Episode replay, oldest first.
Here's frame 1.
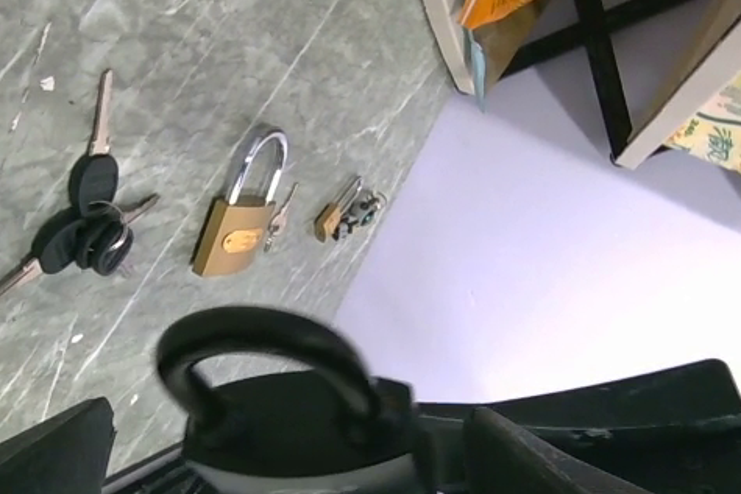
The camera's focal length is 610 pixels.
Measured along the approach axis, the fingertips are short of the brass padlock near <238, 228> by 22.4 cm.
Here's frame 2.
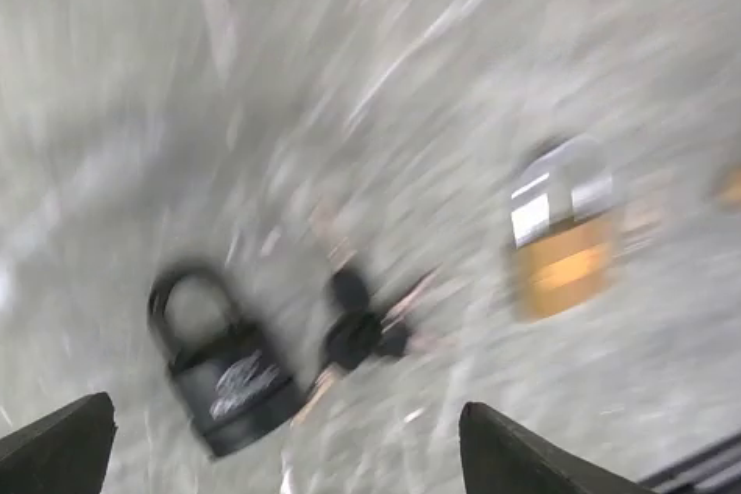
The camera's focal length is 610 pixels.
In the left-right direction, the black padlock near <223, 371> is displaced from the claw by 3.5 cm to the left.
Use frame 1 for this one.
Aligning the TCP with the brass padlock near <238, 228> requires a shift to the left.
